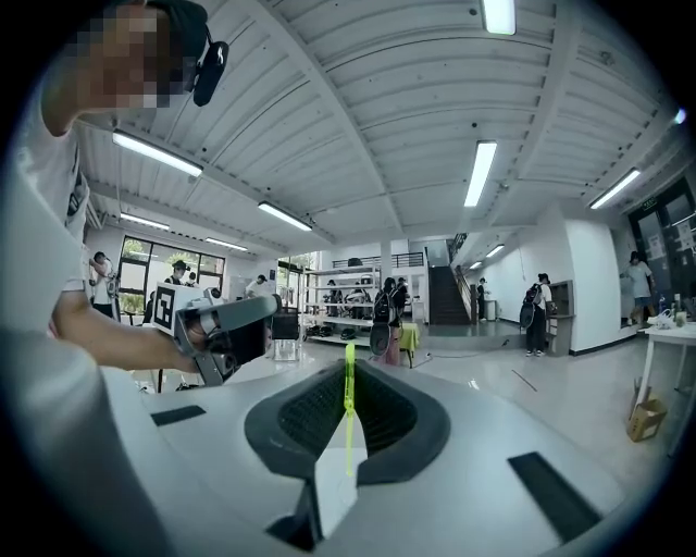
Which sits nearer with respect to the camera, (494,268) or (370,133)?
(370,133)

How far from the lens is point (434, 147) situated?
1622mm

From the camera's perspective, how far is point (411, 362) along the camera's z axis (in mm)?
2588

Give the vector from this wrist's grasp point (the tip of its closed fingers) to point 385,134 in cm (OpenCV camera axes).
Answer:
(41.2, -176.1, 143.1)

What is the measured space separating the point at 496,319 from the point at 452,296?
1864 mm

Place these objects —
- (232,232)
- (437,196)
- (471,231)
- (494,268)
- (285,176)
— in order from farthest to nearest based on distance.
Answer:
1. (494,268)
2. (232,232)
3. (471,231)
4. (437,196)
5. (285,176)

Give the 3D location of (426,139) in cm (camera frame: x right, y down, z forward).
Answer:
(92.0, -170.0, 153.2)

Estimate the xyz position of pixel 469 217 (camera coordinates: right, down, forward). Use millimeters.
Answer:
(2670, -1419, 3114)

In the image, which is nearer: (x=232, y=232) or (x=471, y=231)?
(x=471, y=231)

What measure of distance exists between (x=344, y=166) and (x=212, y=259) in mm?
5830

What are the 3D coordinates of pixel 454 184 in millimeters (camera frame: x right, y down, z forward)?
(1677, -1554, 2199)

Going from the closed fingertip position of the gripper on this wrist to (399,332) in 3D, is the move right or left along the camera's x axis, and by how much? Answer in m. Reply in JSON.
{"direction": "right", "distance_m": 0.793}

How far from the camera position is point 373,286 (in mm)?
3746

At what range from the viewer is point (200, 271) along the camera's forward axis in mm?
4645

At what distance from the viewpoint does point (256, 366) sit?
2408 mm

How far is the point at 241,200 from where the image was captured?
2690 mm

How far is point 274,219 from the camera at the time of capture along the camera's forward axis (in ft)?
11.55

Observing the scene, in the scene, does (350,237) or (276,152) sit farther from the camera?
(350,237)

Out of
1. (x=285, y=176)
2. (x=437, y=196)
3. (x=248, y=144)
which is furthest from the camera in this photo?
(x=437, y=196)

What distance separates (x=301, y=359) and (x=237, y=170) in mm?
3454

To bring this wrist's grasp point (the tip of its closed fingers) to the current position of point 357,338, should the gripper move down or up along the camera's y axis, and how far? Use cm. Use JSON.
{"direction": "down", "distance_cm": 145.1}

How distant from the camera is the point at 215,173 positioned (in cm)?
180.4

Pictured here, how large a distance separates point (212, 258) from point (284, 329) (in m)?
4.71

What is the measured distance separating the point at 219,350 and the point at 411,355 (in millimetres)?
2992

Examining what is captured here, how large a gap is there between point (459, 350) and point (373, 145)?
4129mm

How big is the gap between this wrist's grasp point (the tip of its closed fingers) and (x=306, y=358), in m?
3.36

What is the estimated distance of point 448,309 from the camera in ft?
19.08
